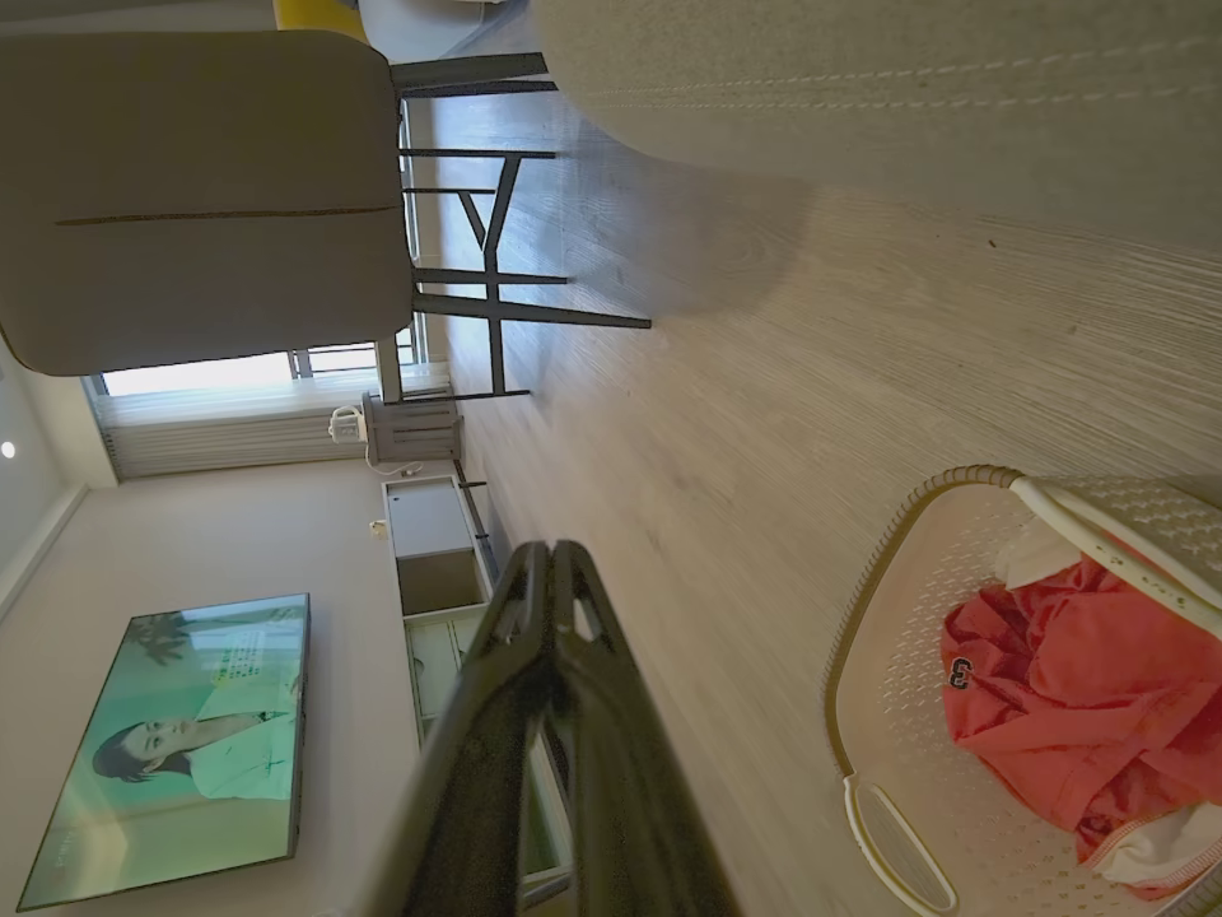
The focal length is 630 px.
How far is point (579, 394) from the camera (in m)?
1.519
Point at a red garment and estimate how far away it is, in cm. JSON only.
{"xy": [1110, 715], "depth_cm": 35.0}
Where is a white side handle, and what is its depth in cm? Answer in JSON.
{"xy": [1082, 524], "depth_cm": 29.6}
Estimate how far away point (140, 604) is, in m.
2.699
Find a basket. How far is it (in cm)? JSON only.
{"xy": [969, 855], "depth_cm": 43.1}
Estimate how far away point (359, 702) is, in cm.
226.4
